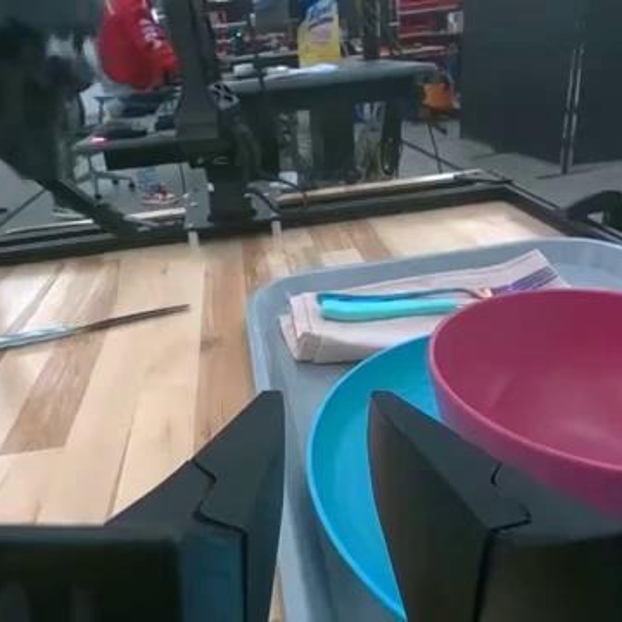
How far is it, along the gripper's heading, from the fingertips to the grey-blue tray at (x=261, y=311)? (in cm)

36.0 centimetres.

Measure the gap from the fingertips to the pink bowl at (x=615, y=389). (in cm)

26.0 centimetres.

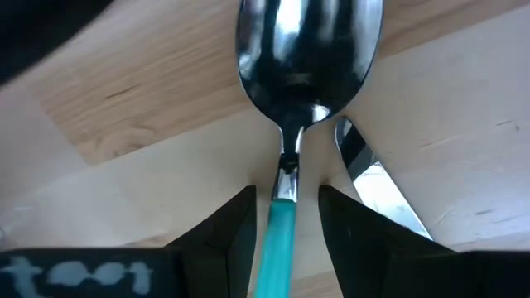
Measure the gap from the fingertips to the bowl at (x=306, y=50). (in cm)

5.8 centimetres.

